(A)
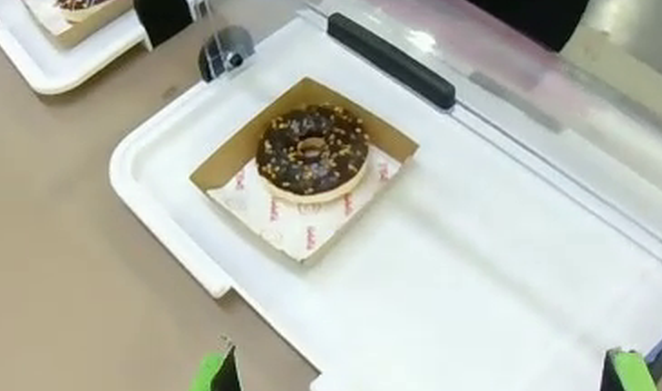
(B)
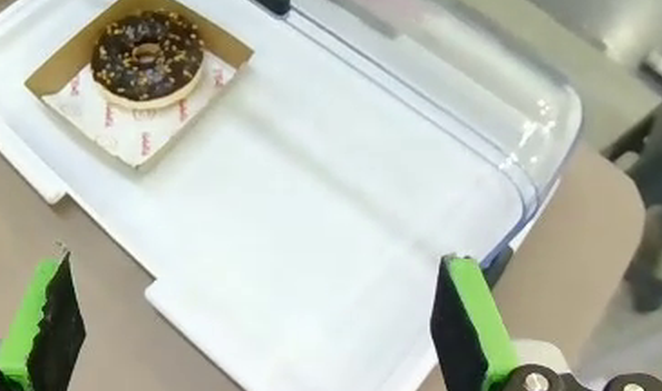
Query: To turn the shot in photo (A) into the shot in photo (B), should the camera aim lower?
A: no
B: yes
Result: B
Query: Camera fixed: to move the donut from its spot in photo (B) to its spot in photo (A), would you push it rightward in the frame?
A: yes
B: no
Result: A
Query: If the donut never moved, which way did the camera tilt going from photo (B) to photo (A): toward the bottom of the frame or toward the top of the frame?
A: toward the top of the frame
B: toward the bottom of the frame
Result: A
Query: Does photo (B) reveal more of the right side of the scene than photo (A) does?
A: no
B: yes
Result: B
